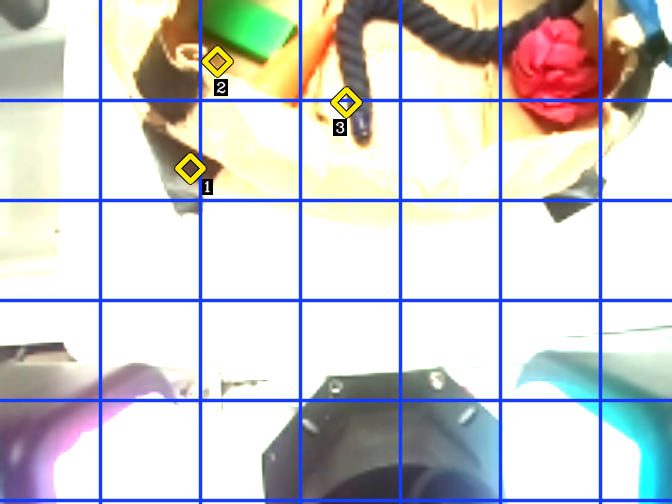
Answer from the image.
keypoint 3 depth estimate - 275 mm.
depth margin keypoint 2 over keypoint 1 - 61 mm.
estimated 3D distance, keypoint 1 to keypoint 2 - 102 mm.
